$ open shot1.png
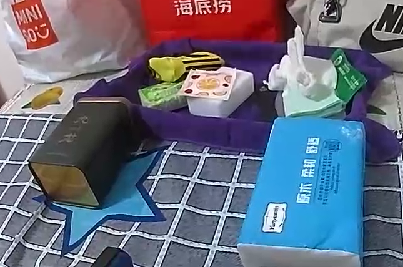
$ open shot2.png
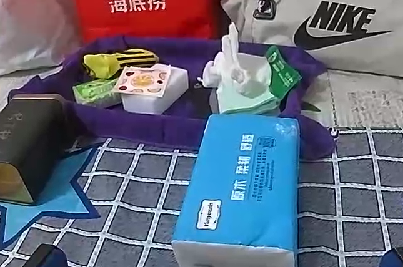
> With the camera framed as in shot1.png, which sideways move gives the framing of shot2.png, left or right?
right
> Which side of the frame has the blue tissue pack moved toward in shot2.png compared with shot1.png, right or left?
left
